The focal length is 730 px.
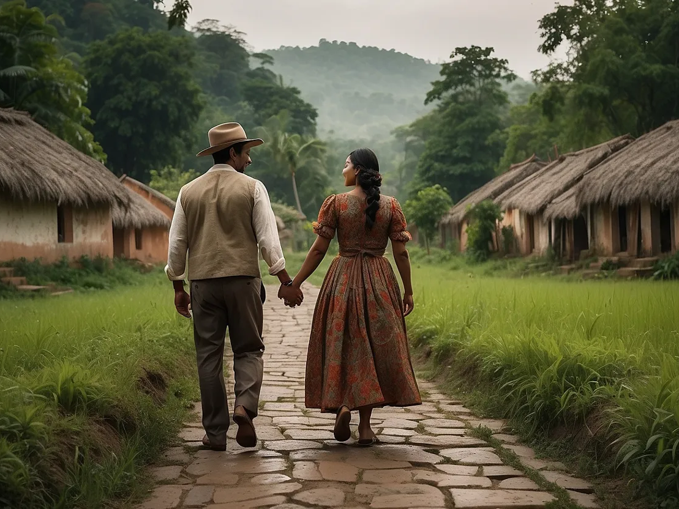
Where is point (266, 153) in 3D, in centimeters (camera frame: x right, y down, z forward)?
(-509, -697, 5029)

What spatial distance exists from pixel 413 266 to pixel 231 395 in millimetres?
21026

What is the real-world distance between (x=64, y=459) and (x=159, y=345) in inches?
126

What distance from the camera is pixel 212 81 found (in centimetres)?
5677

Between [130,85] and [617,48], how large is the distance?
69.4 ft

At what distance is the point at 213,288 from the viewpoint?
15.1ft

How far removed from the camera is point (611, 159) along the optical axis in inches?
742

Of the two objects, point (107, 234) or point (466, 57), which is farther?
point (466, 57)

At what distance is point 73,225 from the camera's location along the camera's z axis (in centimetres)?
1864

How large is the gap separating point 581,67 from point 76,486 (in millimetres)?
28630

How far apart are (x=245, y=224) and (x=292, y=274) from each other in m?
19.9

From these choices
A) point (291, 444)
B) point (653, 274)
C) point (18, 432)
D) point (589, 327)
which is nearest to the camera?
point (18, 432)

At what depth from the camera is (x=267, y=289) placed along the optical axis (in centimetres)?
1906

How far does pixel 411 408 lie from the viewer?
5847 mm

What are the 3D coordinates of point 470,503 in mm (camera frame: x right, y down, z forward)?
(618, 1178, 3439)

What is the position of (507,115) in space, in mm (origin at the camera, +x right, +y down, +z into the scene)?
(11909, -9855, 51577)

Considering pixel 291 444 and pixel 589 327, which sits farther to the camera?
pixel 589 327

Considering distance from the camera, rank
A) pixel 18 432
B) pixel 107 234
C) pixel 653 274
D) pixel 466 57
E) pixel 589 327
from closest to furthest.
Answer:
pixel 18 432
pixel 589 327
pixel 653 274
pixel 107 234
pixel 466 57

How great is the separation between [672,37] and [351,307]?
82.3ft

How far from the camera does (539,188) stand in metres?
22.9

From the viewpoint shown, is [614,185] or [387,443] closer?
[387,443]

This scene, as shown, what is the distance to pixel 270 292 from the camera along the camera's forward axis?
1818 cm

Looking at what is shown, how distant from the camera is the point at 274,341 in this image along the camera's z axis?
9.37 metres
